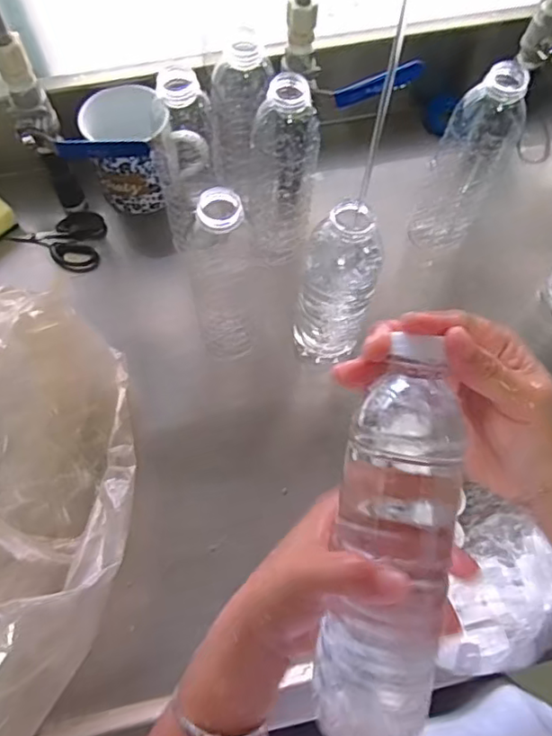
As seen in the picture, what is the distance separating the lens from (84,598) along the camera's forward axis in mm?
424

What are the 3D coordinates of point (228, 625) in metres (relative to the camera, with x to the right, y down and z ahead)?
(-0.026, 0.138, 0.314)

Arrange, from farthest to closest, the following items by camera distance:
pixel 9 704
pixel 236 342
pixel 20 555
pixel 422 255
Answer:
1. pixel 422 255
2. pixel 236 342
3. pixel 20 555
4. pixel 9 704

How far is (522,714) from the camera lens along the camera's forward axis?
0.379 m

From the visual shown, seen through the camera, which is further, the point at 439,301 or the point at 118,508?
the point at 439,301

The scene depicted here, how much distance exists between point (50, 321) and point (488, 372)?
349mm

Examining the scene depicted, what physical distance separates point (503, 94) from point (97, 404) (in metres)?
0.432

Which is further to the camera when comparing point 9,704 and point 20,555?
point 20,555

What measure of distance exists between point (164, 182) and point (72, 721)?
508 mm

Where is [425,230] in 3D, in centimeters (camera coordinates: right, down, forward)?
(16.4, -15.1, 63.6)

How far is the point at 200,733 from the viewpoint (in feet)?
1.020

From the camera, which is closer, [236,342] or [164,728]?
[164,728]

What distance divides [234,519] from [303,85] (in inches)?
14.96

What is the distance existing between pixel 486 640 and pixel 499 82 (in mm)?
431

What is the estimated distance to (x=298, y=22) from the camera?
0.499 meters

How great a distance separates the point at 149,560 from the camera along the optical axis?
0.548m

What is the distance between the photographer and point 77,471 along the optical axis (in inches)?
19.98

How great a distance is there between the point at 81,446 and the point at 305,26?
42.2cm

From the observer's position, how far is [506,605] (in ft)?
1.507

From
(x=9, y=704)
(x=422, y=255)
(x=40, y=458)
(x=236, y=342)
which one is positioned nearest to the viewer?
(x=9, y=704)

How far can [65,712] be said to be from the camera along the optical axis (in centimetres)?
46.5

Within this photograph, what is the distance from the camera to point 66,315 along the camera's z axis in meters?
0.487

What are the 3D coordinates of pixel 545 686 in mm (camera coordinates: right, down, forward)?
(347, 411, 767)
